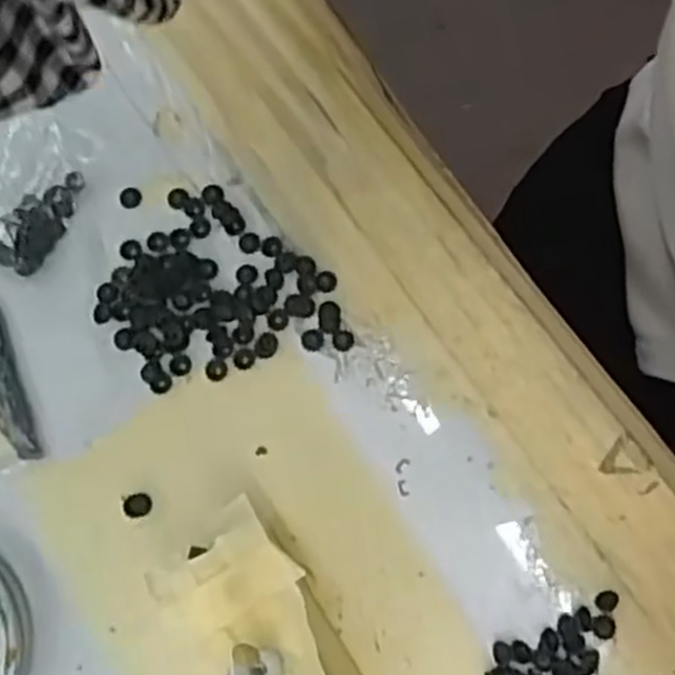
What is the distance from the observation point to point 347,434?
0.307 m

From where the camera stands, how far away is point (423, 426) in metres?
0.302

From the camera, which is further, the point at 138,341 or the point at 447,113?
the point at 447,113

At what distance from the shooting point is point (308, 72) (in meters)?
0.332

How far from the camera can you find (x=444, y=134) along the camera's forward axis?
121.6 cm

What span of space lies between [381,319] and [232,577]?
0.103 metres

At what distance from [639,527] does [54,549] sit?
0.683 ft

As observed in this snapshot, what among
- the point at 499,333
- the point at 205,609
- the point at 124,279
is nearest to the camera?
the point at 205,609

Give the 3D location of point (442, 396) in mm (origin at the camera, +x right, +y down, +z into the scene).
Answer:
(39, 21, 303)

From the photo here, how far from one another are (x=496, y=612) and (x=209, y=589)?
0.096 metres

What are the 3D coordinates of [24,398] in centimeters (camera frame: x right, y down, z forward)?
(-11.2, 2.2, 33.1)

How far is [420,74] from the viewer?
3.842ft

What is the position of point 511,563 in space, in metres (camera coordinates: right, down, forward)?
(0.061, 0.079, 0.289)

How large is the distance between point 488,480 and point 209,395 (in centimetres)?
10.7

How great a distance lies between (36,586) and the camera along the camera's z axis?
1.052ft

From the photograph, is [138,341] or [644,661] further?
[138,341]

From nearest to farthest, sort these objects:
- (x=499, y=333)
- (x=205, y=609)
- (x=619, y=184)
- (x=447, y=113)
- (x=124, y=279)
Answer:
(x=205, y=609) → (x=499, y=333) → (x=124, y=279) → (x=619, y=184) → (x=447, y=113)

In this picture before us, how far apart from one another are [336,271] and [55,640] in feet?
0.533

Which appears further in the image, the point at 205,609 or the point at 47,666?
the point at 47,666

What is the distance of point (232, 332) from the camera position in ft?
1.052

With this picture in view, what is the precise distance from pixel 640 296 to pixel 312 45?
0.731ft

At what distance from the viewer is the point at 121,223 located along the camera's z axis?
0.339m

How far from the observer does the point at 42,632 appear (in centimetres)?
31.7
